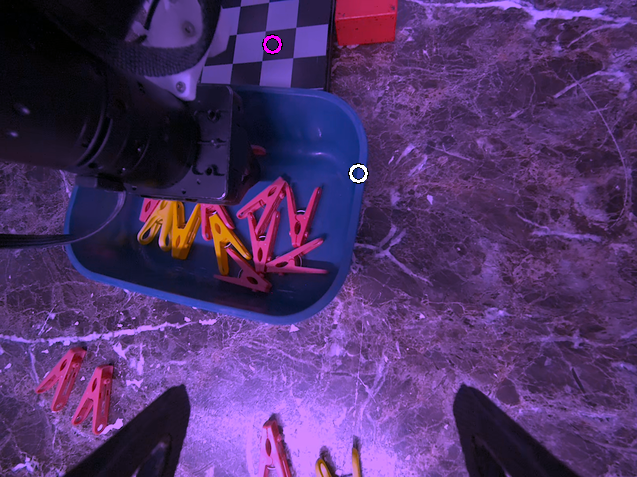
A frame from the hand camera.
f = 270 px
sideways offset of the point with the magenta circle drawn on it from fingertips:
left: 5 centimeters
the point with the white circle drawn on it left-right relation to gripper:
right
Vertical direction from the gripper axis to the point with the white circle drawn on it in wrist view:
up
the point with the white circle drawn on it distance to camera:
19 centimeters
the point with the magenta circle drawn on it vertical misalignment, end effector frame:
up: 13 centimeters
